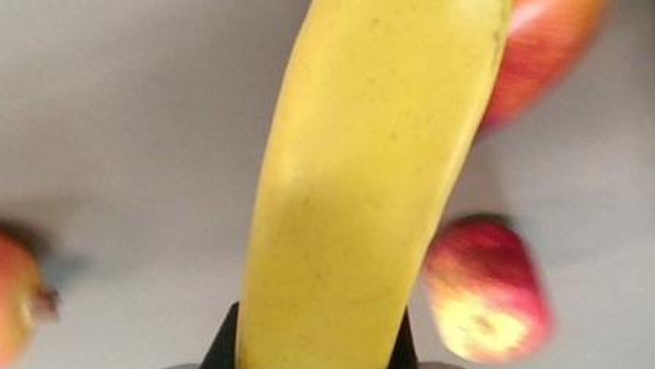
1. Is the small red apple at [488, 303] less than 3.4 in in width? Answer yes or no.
yes
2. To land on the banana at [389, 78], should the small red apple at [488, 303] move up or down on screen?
up
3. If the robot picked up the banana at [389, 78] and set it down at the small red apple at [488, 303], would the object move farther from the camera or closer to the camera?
farther
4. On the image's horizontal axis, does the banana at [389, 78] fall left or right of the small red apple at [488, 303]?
left
